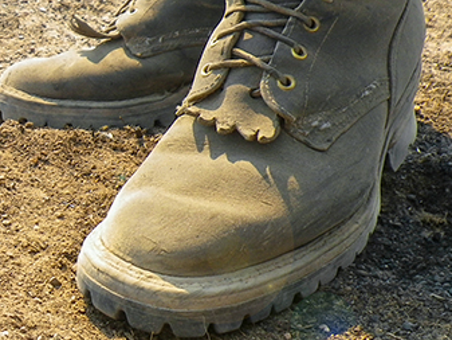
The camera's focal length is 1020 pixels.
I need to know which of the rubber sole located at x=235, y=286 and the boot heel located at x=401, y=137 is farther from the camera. boot heel
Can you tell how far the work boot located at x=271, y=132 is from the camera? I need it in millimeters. 687
